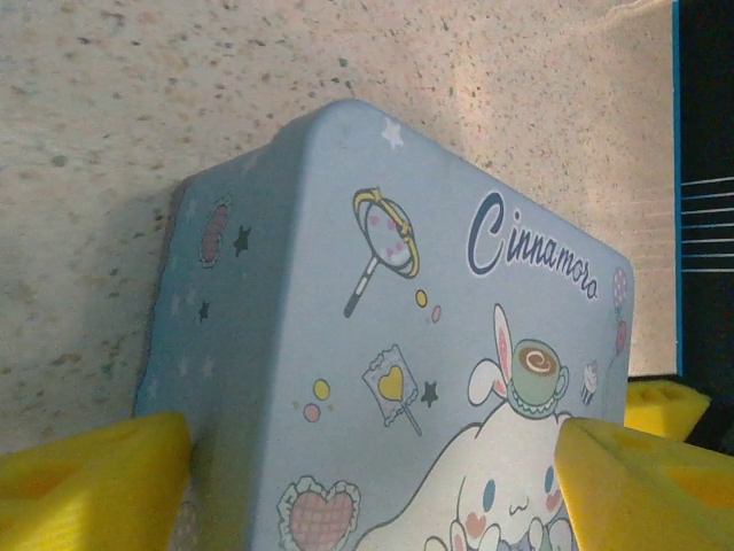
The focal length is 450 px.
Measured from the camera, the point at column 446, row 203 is 103 millimeters away.
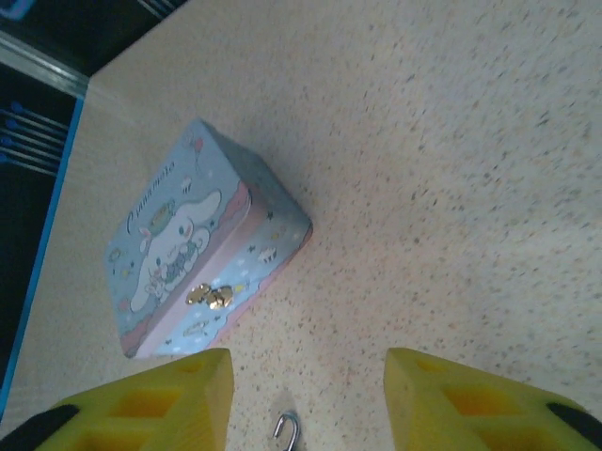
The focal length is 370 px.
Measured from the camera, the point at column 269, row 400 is 288 millimeters away.
